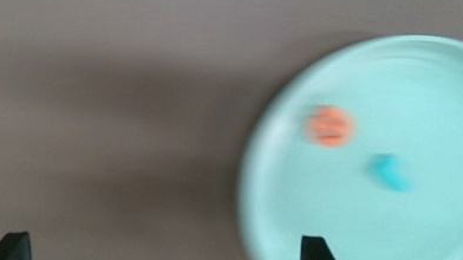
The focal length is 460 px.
Prompt: Are my finger tips less than 9.9 cm off from the green plate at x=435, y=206? Answer in JSON.
Response: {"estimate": false}

